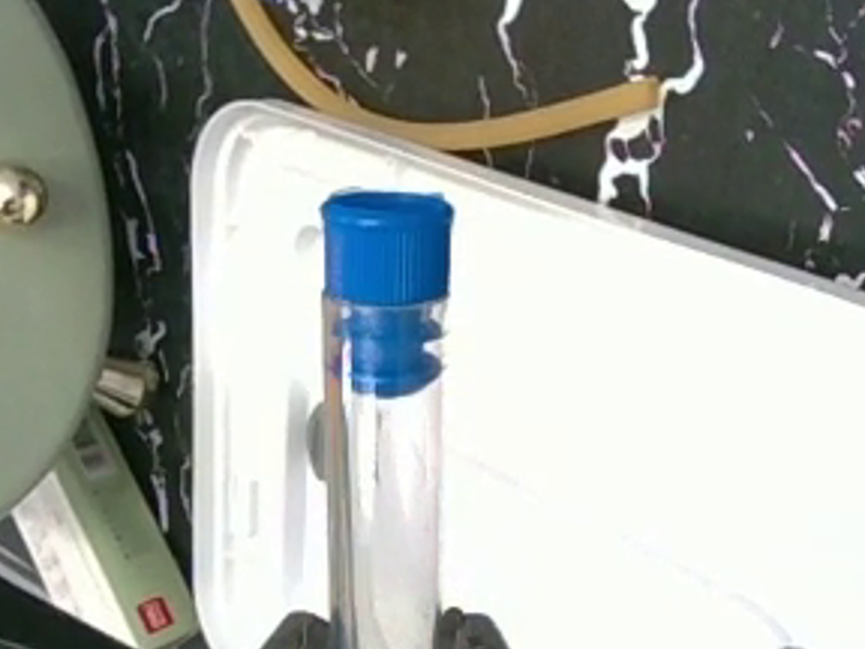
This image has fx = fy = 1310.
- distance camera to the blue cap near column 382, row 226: 5 inches
